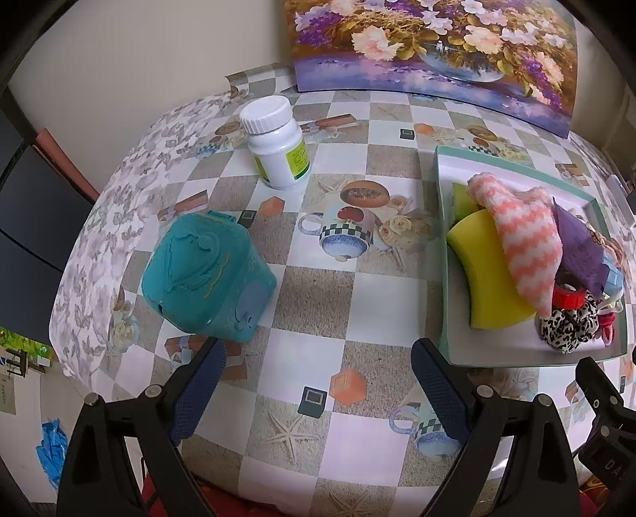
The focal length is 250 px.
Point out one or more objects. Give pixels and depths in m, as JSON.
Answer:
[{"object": "teal fuzzy box", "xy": [207, 275], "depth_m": 0.140}, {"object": "yellow sponge", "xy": [489, 278], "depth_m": 0.152}, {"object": "white pill bottle", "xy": [278, 143], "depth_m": 0.209}, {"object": "teal-rimmed white tray", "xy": [445, 278], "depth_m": 0.176}, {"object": "pink-and-white zigzag cloth", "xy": [525, 239], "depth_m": 0.130}]

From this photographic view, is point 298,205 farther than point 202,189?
No

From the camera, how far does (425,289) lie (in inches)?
7.85

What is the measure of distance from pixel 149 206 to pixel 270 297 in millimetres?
282

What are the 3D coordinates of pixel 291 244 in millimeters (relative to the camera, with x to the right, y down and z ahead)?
(-25, -28, 240)

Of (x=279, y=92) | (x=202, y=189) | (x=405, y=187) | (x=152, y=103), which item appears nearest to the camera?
(x=405, y=187)

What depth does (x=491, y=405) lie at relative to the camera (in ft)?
0.186

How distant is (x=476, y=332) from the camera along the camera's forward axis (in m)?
0.173

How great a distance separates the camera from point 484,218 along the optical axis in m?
0.157

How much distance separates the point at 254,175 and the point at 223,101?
0.330 meters

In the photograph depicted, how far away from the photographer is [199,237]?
15.0cm

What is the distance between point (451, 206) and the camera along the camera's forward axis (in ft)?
0.693

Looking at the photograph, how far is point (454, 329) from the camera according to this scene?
178mm

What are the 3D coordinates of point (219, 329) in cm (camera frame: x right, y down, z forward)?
(-6.6, 3.8, 15.4)

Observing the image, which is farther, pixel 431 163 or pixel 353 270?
pixel 431 163

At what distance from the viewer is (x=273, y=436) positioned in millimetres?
170

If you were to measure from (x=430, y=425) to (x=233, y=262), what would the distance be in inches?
7.59

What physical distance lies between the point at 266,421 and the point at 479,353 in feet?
0.624
